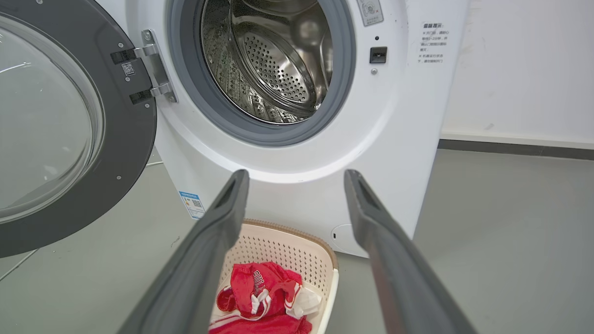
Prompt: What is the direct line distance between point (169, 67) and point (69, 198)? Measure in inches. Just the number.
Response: 11.8

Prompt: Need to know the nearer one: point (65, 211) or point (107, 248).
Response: point (65, 211)

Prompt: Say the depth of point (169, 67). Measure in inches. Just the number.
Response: 18.6

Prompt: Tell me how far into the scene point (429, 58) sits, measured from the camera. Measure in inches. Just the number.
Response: 12.2

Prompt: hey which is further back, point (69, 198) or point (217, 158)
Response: point (217, 158)

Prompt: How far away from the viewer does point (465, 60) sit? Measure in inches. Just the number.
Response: 30.7

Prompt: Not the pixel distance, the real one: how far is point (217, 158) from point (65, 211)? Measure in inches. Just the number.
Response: 11.4

